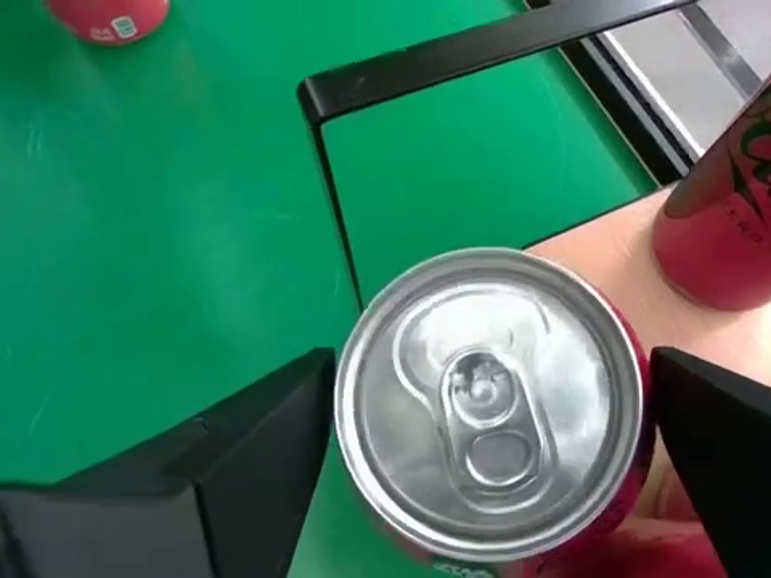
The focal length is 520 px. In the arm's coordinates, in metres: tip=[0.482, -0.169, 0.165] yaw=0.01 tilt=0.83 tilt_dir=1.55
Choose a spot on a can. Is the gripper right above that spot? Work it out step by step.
Can: pixel (490, 421)
Going straight down, the gripper lands at: (505, 375)
Gap right in the image ≈ -0.005 m
Gap up in the image ≈ -0.012 m
Image right, in the arm's axes = (cos(yaw), sin(yaw)) = (cos(0.01), sin(0.01)) = (1.000, 0.010)
Image up, in the arm's axes = (-sin(yaw), cos(yaw)) = (-0.010, 1.000)
Move = gap right × image right + gap up × image up = -0.005 × (1.000, 0.010) + (-0.012) × (-0.010, 1.000) = (-0.005, -0.012) m
Target = tip + move = (0.482, -0.169) + (-0.005, -0.012) = (0.477, -0.181) m
Distance to move = √((-0.005)² + (-0.012)²) = 0.013 m
Lined up (within 0.02 m)? 0.013 < 0.02, so yes
